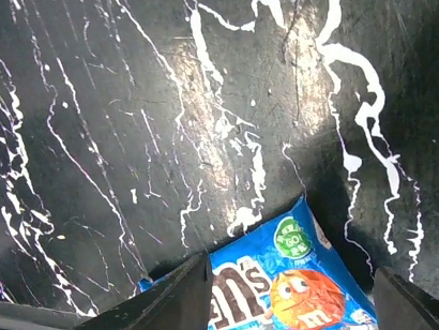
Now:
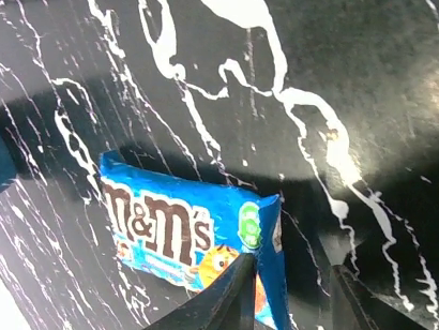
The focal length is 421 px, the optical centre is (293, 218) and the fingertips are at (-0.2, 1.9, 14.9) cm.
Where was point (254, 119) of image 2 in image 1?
[280, 62]
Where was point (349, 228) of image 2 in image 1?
[356, 181]
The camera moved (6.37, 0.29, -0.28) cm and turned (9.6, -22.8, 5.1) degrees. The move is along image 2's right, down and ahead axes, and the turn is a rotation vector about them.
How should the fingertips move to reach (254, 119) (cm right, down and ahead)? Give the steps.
Match in image 1: (280, 62)
Lens distortion: small
Without the rotation = (280, 62) rotated by (-9.6, 22.8, -5.1) degrees = (440, 126)
Disparity in x = 440 - 254 = 186 px
Pixels from centre = 440 - 293 = 147 px
Depth = (focal length * move right - pixels from centre * move ahead) / disparity = (421 * 6.37 - 147 * (-0.28)) / 186 = (2681.77 - (-41.16)) / 186 = 2722.93 / 186 = 14.6 cm
Right of the camera = (x - centre x) * depth / focal length = (254 - 293) * 14.6 / 421 = -1.4 cm
Down from the camera = (y - centre y) * depth / focal length = (119 - 218) * 14.6 / 421 = -3.4 cm
From the fingertips = (right, down, depth) - fingertips = (-1.4, -3.4, 14.6) - (-0.2, 1.9, 14.9) = (-1.2, -5.3, -0.3) cm
Between the fingers? no
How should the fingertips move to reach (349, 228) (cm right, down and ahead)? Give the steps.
Match in image 1: (356, 181)
Lens distortion: small
Without the rotation = (356, 181) rotated by (-9.6, 22.8, -5.1) degrees = (548, 238)
Disparity in x = 548 - 349 = 199 px
Pixels from centre = 548 - 293 = 255 px
Depth = (focal length * move right - pixels from centre * move ahead) / disparity = (421 * 6.37 - 255 * (-0.28)) / 199 = (2681.77 - (-71.4)) / 199 = 2753.17 / 199 = 13.8 cm
Right of the camera = (x - centre x) * depth / focal length = (349 - 293) * 13.8 / 421 = 1.8 cm
Down from the camera = (y - centre y) * depth / focal length = (228 - 218) * 13.8 / 421 = 0.3 cm
From the fingertips = (right, down, depth) - fingertips = (1.8, 0.3, 13.8) - (-0.2, 1.9, 14.9) = (2.0, -1.6, -1.1) cm
Between the fingers? no
